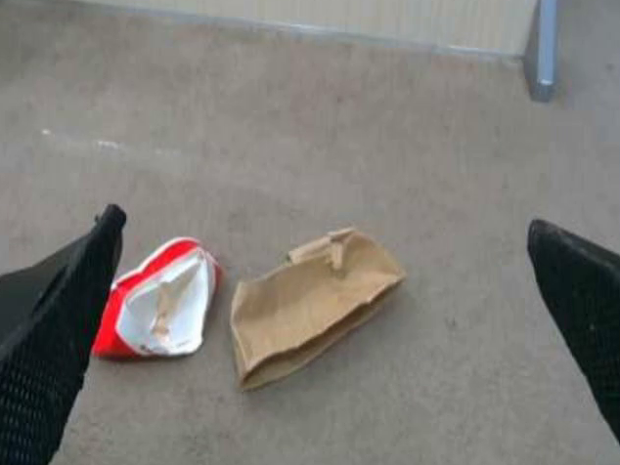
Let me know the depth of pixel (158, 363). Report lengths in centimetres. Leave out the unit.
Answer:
49
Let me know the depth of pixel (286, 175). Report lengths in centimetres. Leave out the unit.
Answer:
72
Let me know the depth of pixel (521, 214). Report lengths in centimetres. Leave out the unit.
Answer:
70
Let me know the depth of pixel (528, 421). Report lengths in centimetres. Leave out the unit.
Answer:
48
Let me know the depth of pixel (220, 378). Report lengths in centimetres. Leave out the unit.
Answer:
49
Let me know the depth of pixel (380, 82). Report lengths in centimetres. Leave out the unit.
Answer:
93
